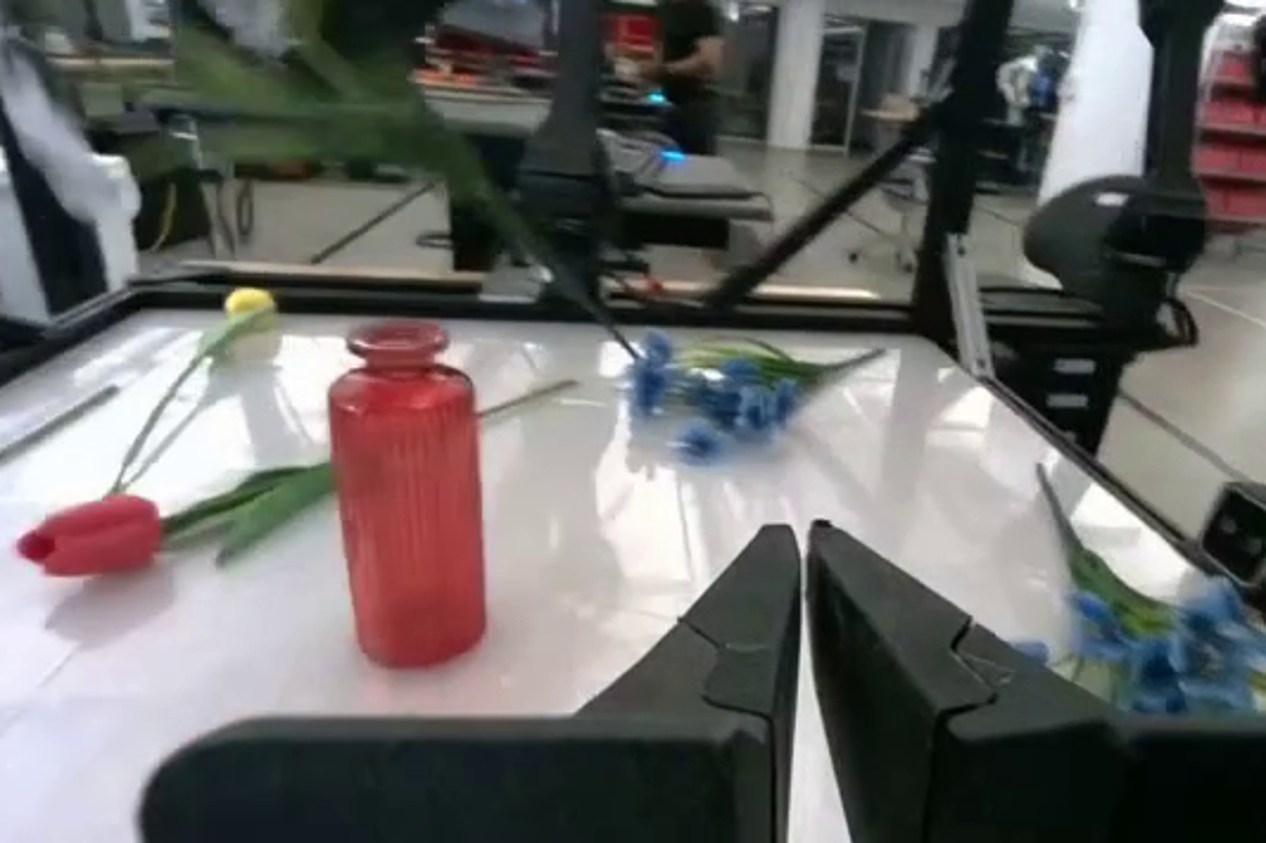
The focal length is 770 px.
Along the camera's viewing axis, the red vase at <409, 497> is 277mm out.
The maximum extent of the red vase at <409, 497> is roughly 137mm.
